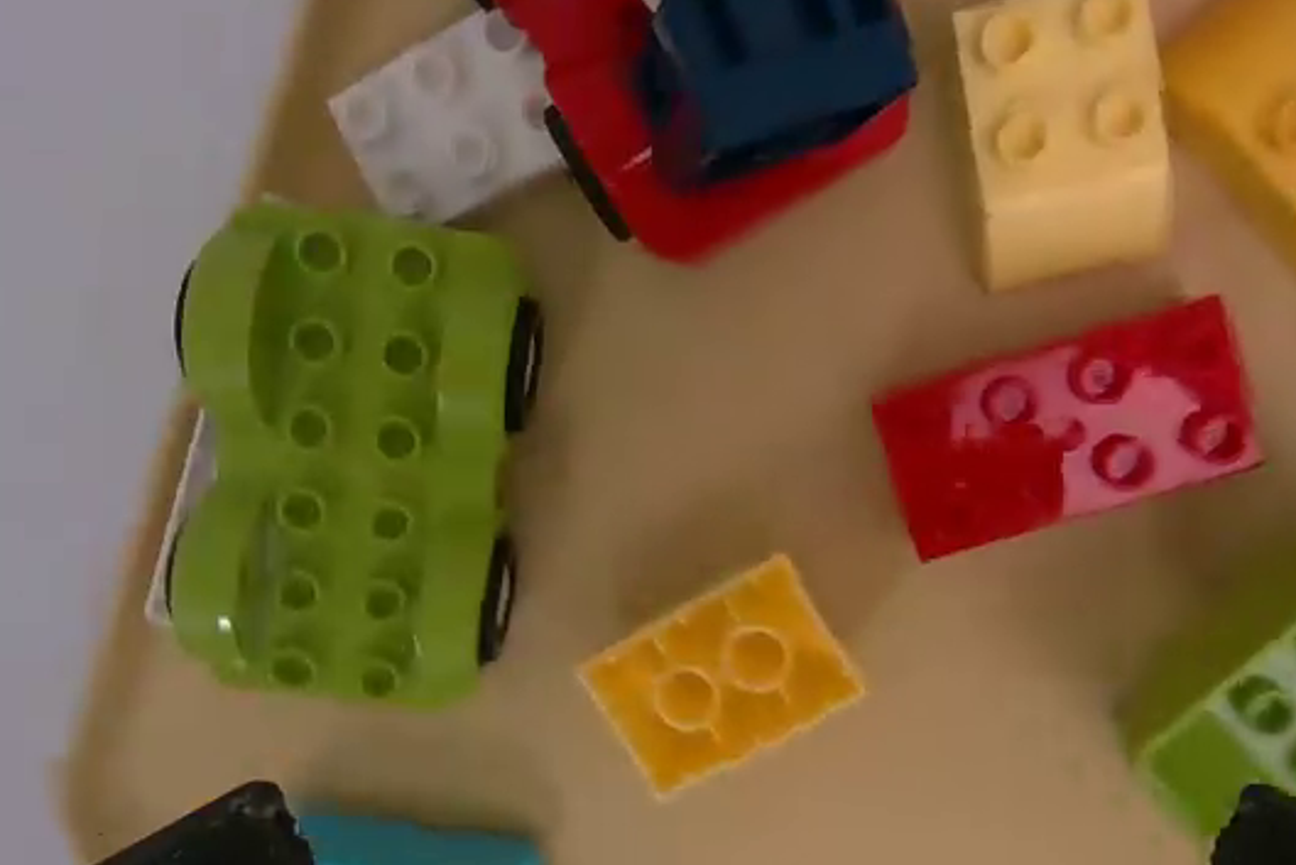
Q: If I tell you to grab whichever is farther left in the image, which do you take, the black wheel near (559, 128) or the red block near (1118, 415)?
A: the black wheel
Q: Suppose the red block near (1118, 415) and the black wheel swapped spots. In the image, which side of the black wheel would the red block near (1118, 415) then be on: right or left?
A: left
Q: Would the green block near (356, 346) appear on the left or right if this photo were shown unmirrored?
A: left
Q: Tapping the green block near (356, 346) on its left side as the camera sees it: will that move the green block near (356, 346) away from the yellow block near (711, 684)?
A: no
